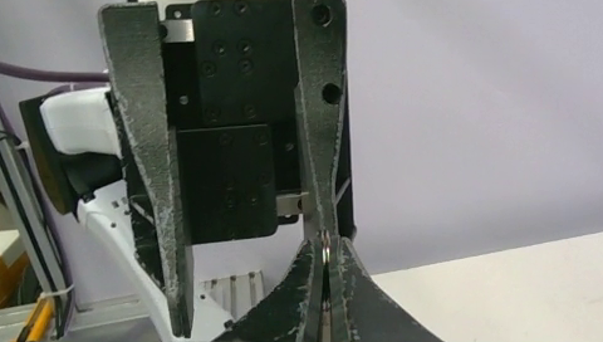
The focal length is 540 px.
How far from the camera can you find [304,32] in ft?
0.707

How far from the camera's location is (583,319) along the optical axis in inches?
26.66

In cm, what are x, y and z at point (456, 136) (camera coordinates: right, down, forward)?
(23.5, -5.2, 80.7)

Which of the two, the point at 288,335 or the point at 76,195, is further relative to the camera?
the point at 76,195

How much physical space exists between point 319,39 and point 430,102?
1.961ft

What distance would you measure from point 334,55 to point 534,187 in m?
0.748

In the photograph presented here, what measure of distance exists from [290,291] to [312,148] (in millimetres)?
99

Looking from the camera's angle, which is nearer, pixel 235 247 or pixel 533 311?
pixel 533 311

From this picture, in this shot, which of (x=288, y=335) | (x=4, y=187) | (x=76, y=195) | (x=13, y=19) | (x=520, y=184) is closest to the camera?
(x=288, y=335)

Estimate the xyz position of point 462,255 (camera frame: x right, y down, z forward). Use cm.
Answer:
(27.4, 14.4, 89.9)

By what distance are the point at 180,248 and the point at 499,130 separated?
727mm

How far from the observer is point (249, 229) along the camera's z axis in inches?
9.39

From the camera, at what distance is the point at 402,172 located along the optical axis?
823mm

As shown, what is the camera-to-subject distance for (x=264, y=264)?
2.870 feet

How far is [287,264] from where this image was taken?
87.9 centimetres

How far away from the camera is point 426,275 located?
807 mm

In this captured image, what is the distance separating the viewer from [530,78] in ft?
2.568

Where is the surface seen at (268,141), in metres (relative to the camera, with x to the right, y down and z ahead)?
(-0.014, -0.012, 0.231)

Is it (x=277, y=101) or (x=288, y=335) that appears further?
(x=277, y=101)

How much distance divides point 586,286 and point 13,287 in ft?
3.987

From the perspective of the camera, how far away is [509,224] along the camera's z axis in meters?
0.883

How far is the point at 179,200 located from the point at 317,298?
0.096 meters

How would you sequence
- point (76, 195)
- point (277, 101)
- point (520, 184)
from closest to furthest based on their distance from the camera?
point (277, 101) < point (76, 195) < point (520, 184)
